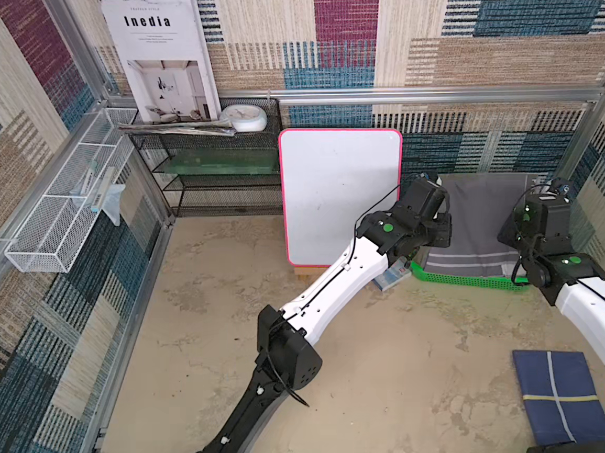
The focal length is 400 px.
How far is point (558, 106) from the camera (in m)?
1.013
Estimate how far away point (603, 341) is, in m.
0.496
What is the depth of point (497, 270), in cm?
87.4
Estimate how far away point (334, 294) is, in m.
0.593
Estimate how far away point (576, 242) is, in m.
1.125
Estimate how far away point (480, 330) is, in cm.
97.2
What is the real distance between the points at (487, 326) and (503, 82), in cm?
59.6
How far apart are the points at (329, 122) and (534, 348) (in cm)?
75.5
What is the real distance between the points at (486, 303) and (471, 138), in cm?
44.8
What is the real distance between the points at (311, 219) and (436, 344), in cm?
42.1
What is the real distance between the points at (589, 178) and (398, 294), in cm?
59.8
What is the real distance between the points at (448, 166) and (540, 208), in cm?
57.4
